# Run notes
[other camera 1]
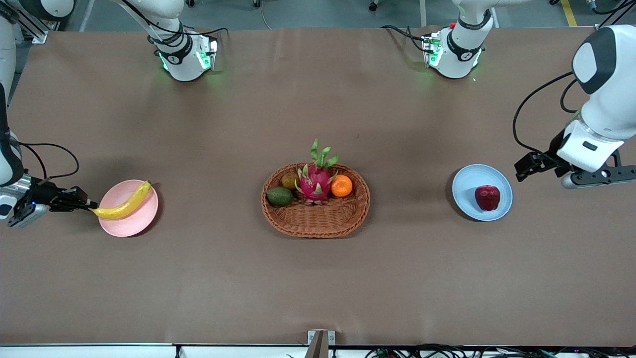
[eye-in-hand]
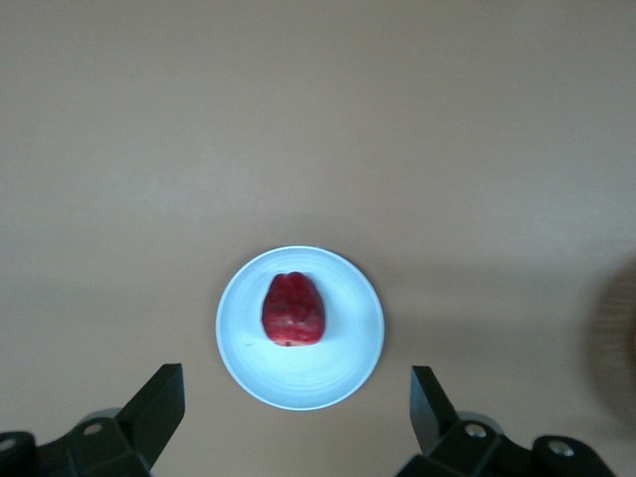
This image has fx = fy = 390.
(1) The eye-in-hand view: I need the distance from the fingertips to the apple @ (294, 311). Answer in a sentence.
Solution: I estimate 9.7 inches.
